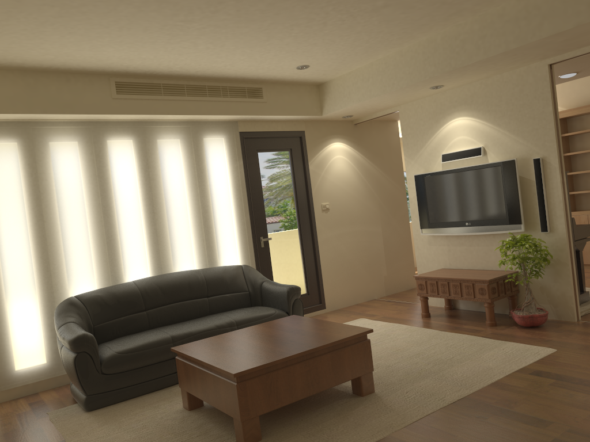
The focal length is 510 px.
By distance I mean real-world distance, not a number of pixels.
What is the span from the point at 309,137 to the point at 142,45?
116 inches

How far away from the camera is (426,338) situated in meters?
5.09

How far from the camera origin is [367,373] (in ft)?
12.5

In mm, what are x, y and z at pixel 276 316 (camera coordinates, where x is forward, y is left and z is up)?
(5203, 185, -977)

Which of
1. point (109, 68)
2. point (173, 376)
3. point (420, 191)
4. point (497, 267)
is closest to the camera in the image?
point (173, 376)

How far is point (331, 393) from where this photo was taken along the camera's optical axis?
155 inches

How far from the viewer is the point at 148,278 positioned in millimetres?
5268

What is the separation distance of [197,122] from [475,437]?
4.39 m

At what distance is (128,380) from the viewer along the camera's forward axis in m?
4.33

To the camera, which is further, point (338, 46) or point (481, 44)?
point (338, 46)

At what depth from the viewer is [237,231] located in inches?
243

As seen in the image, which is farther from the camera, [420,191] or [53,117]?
[420,191]

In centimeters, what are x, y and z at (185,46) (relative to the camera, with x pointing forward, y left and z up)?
(456, 98, 155)

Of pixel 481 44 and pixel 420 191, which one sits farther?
pixel 420 191

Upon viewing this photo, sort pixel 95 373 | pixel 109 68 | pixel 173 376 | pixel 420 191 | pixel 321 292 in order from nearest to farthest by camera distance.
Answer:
1. pixel 95 373
2. pixel 173 376
3. pixel 109 68
4. pixel 420 191
5. pixel 321 292

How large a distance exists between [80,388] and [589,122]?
25.5 ft

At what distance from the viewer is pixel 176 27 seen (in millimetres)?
4076

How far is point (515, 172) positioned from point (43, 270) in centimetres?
481

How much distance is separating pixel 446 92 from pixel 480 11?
1467 millimetres

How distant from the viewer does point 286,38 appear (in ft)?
15.3

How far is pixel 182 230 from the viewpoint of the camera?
5768 mm

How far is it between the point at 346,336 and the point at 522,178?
2887 mm

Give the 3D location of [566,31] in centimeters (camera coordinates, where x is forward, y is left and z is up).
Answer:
(412, -219, 153)
